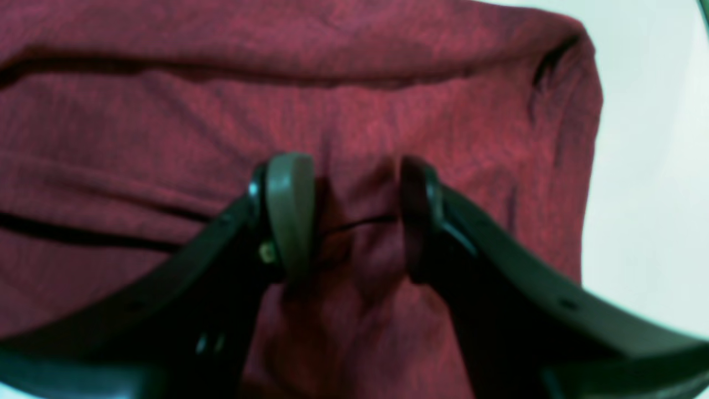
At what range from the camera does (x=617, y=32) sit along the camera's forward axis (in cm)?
15.4

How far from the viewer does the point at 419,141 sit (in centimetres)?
12.1

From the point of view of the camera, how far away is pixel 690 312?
134 mm

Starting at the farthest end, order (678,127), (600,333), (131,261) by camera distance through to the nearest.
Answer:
(678,127), (131,261), (600,333)

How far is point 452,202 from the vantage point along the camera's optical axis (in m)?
0.086

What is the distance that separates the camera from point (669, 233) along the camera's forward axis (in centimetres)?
13.9

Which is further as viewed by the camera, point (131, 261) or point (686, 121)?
point (686, 121)

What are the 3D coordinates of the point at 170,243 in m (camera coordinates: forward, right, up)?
(0.110, -0.067, -0.016)

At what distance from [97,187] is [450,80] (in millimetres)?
143

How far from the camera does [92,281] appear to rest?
0.106 meters

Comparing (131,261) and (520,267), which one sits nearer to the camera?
(520,267)

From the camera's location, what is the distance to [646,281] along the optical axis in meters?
0.133

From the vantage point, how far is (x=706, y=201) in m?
0.145

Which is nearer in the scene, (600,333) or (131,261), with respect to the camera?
(600,333)

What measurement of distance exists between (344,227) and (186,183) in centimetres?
6.1

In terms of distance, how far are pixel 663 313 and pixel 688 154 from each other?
79 mm

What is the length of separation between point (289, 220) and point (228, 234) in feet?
0.053

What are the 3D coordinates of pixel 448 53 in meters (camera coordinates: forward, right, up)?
(0.125, 0.038, 0.060)

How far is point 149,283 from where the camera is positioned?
0.060 metres

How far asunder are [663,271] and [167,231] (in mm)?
210

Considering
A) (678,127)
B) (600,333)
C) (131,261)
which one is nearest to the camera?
(600,333)

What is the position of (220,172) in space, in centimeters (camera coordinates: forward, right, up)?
(11.5, -5.1, 1.0)

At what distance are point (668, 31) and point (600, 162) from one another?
0.097 meters
